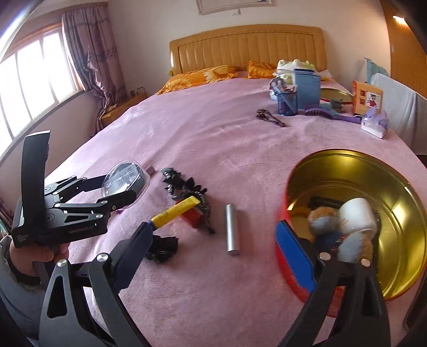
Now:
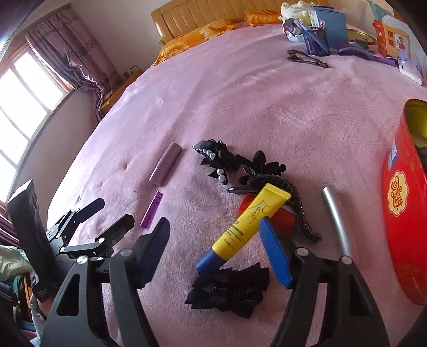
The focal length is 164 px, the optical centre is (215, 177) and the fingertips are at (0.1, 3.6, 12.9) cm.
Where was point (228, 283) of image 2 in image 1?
[153, 243]
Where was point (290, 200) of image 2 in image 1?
[202, 207]
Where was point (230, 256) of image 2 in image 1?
[159, 226]
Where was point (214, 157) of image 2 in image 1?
[168, 177]
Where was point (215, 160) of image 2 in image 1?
[169, 180]
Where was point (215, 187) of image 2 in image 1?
[166, 196]
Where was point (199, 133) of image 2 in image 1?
[168, 163]
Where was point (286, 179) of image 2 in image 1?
[203, 195]
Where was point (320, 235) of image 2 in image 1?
[215, 231]
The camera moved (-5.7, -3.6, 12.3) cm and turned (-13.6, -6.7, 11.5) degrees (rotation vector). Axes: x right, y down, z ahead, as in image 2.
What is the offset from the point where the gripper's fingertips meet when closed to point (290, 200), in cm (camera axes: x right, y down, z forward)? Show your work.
Same point in image 1: (202, 207)
Lens distortion: too large to triangulate
Estimated depth ≈ 13.8 cm
Right of the camera ≈ 6.9 cm
Down from the camera ≈ 2.1 cm
Offset = (right, down, depth) - fingertips = (6.9, 2.1, 13.8) - (0.1, 3.6, 12.9) = (6.8, -1.5, 0.9) cm
Between the fingers? no
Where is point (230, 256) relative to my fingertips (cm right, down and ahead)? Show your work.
Same point in image 1: (159, 226)
Lens distortion: small
Corrected for the turn = (159, 226) rotated by (13.6, 6.7, -11.5) degrees = (188, 193)
Shift in y = 193 - 256 = -63 px
Pixels from centre = 193 - 177 = 16 px
Depth = (focal length × move down - pixels from centre × move ahead) / shift = (164 × (-3.6) - 16 × 12.3) / (-63) = (-590.4 - 196.8) / (-63) = -787.2 / (-63) = 12.5 cm
Right of the camera ≈ 1.3 cm
Down from the camera ≈ 6.5 cm
Offset = (right, down, depth) - fingertips = (1.3, 6.5, 12.5) - (0.1, 3.6, 12.9) = (1.2, 2.9, -0.4) cm
Between the fingers? no
